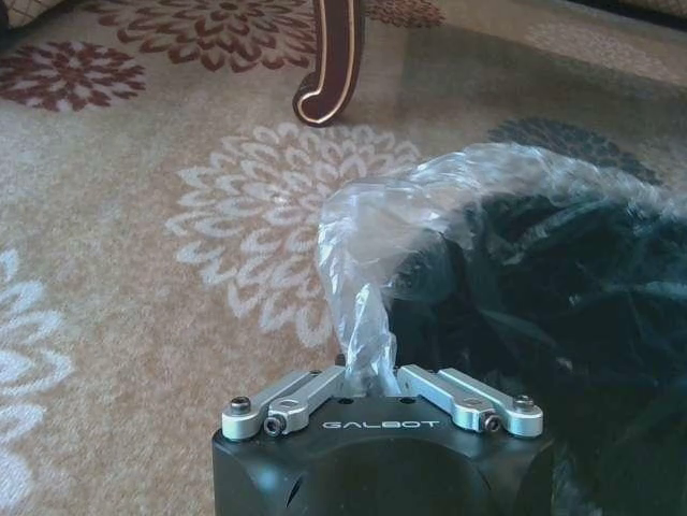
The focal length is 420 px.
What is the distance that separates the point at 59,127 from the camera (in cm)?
60.1

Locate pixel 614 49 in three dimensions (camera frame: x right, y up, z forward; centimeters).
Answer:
(81.4, 64.8, 127.4)

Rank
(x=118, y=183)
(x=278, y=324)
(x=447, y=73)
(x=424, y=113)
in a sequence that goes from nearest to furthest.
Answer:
1. (x=278, y=324)
2. (x=118, y=183)
3. (x=424, y=113)
4. (x=447, y=73)

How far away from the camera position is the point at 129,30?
80.8 cm

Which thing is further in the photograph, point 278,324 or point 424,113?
point 424,113

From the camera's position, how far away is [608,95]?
103.9 centimetres

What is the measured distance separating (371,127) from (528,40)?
751 millimetres

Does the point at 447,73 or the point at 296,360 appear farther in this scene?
the point at 447,73

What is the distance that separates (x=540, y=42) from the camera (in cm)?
119.6

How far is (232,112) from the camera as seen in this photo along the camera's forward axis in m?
0.70

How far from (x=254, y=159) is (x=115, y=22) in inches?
19.00

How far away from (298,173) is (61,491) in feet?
1.51

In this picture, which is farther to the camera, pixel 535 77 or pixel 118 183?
pixel 535 77

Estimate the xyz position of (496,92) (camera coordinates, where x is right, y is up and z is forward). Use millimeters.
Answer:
(331, 375, 927)

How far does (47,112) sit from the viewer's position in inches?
24.25

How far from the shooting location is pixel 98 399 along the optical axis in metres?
0.38

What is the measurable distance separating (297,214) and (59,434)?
0.35 metres

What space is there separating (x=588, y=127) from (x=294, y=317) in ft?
2.64

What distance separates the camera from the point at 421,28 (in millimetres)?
1090

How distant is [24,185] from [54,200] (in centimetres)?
4.7

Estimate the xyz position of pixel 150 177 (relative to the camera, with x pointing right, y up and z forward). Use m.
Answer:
(-0.263, 0.116, 0.570)

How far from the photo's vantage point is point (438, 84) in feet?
2.96

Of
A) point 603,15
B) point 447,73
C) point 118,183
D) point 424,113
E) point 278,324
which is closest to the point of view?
point 278,324
